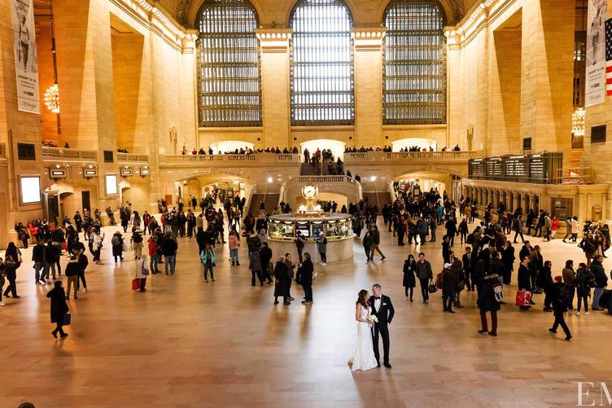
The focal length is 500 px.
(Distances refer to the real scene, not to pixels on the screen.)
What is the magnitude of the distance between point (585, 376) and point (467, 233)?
14142mm

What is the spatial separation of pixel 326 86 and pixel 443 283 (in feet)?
117

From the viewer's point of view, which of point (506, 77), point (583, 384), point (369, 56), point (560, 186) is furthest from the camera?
point (369, 56)

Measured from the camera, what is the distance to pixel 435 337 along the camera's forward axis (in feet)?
27.3

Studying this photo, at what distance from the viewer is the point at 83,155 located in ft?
87.3

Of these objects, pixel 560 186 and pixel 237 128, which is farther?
pixel 237 128

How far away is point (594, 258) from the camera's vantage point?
992 cm

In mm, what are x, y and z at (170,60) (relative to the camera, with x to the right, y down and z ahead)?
(-10398, -11038, 39486)

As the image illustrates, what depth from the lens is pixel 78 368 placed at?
754 centimetres

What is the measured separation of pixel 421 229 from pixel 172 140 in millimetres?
26667

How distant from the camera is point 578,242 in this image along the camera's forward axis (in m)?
17.8

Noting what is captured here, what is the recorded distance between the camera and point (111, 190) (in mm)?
28673

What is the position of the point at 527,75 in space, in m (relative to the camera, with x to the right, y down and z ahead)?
(11.82, -6.85, 26.09)

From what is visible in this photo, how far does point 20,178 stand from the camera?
20529 millimetres

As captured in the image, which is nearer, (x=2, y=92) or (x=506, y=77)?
(x=2, y=92)

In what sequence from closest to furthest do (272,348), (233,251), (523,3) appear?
(272,348)
(233,251)
(523,3)

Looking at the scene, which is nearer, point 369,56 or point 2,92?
point 2,92

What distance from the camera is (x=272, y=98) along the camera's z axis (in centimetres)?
4287

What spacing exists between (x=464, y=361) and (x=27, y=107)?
20605 millimetres

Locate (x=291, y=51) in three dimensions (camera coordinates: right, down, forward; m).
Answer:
(-1.17, -13.05, 43.28)

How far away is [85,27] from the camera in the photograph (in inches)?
1066

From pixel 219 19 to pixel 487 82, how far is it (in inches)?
910

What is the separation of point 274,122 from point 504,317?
3539cm
